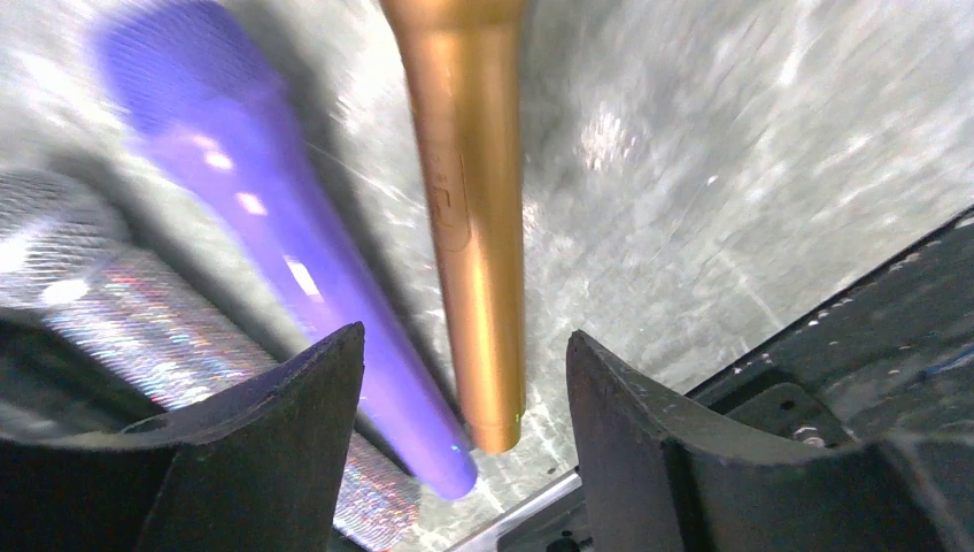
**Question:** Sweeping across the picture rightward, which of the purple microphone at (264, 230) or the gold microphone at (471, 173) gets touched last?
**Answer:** The gold microphone

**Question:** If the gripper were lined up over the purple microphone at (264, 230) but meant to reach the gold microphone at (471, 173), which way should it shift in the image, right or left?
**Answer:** Right

